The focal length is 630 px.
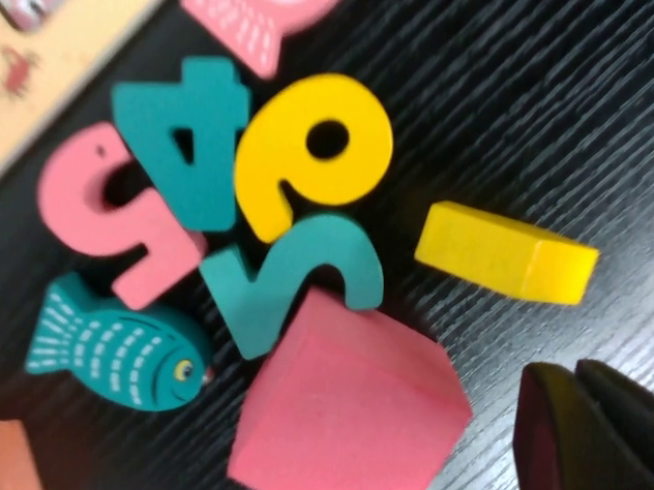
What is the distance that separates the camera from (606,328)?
5.86 inches

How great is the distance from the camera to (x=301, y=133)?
13.4 cm

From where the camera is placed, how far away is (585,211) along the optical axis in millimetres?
144

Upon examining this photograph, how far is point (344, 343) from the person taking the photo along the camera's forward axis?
11.9 cm

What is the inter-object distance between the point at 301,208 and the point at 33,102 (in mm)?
62

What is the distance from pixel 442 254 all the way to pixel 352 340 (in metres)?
0.025

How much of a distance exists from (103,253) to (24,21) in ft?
0.174

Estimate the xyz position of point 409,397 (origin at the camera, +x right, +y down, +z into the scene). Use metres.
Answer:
(0.015, 0.029, 0.118)

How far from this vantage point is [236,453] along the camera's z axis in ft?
0.400

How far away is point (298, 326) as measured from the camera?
12.9cm

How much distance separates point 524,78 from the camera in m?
0.139

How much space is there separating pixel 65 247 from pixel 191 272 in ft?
0.101

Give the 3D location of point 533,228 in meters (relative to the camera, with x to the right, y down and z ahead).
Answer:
(0.044, -0.003, 0.134)

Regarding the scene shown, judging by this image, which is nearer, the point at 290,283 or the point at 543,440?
the point at 543,440

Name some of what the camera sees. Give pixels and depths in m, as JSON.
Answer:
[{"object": "small flat yellow pentagon", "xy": [508, 252], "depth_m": 0.119}, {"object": "yellow number", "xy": [310, 152], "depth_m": 0.142}, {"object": "pink block", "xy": [347, 409], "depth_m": 0.118}, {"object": "teal number", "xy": [295, 280], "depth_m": 0.138}, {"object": "teal fish", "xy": [114, 343], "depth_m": 0.140}]

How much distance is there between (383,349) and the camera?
0.414ft
